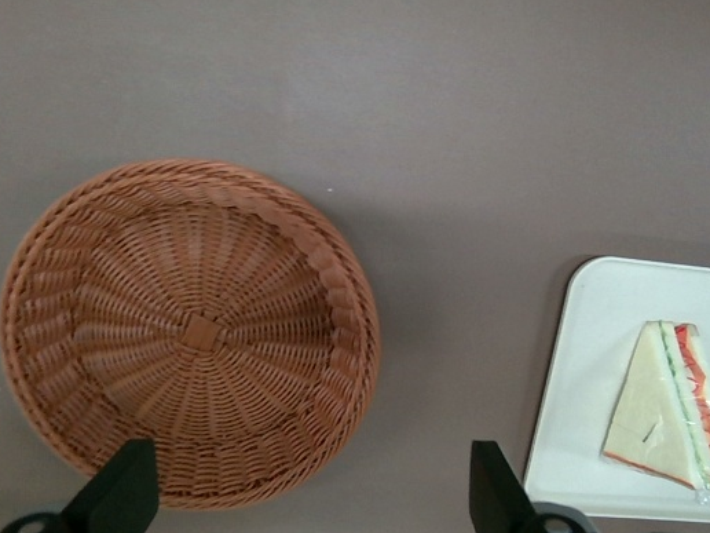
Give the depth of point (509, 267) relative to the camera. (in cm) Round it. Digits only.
48
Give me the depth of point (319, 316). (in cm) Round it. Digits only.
46
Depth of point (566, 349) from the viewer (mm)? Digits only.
496
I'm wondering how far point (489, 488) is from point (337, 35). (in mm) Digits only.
382
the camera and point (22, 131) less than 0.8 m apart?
yes
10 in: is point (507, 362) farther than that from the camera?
yes
